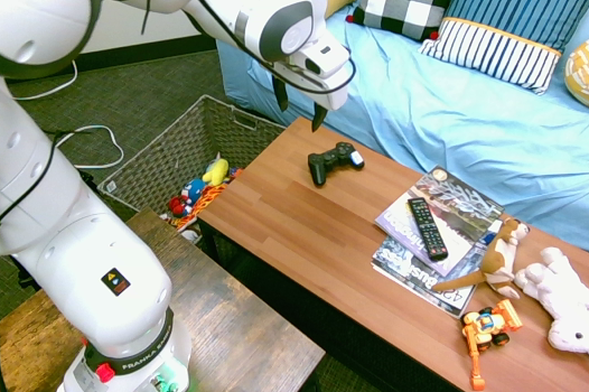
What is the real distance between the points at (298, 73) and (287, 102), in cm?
12.9
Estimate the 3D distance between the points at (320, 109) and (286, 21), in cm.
24.3
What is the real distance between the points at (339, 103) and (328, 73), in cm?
7.5
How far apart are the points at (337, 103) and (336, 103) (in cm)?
0.3
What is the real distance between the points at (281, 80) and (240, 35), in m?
0.23
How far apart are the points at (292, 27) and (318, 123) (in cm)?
28.3
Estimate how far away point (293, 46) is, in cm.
64.1
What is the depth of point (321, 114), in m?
0.84
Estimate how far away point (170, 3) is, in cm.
43.2
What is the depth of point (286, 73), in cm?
81.9
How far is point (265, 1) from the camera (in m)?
0.61
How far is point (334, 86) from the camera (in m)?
0.74
